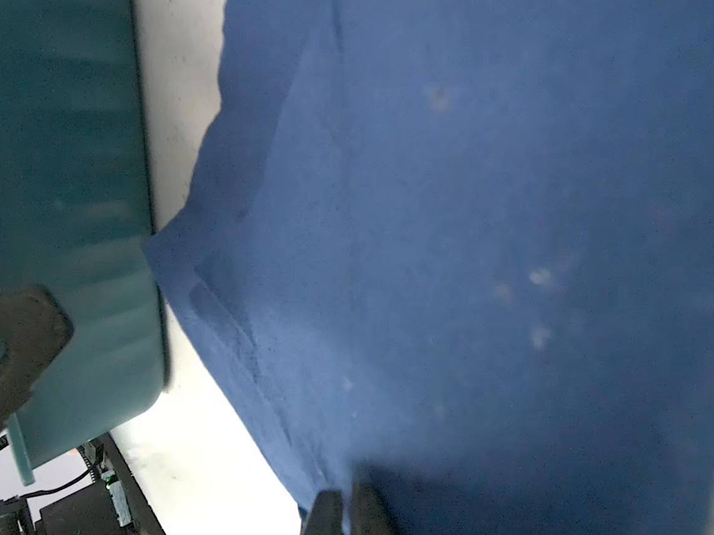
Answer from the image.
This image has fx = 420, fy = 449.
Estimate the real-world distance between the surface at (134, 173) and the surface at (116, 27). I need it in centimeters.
~4.8 centimeters

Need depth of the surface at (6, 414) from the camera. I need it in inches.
~4.1 inches

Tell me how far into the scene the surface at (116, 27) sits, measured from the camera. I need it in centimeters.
~14.6 centimeters

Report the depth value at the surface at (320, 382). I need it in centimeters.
~9.9 centimeters

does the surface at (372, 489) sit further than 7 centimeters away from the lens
Yep

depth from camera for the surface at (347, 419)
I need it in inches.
~3.7 inches

